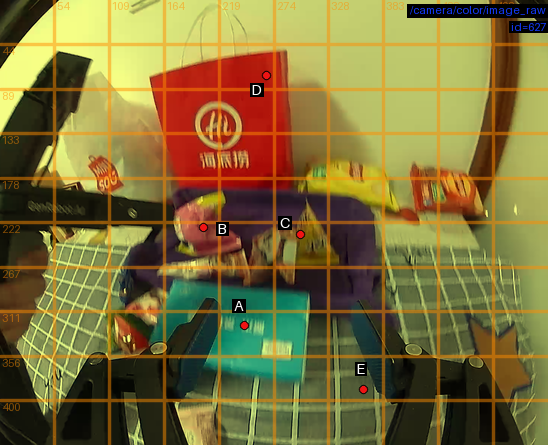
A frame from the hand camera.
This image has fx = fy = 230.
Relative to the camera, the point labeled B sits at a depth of 31.4 centimeters.
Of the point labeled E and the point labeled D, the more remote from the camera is the point labeled D.
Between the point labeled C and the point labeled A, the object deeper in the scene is the point labeled C.
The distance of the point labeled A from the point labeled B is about 16.3 centimeters.
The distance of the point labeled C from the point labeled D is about 23.5 centimeters.
